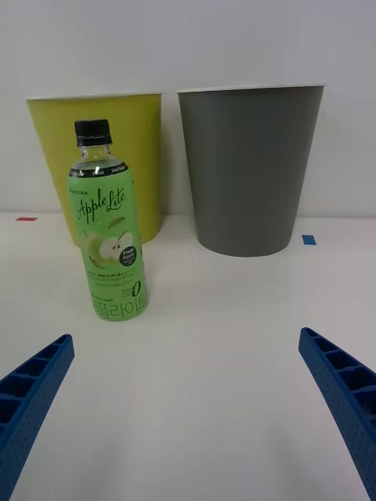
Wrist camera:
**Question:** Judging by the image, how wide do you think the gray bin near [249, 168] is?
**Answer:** 16.8 cm

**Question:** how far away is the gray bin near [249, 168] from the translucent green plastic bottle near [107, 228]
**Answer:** 21.0 cm

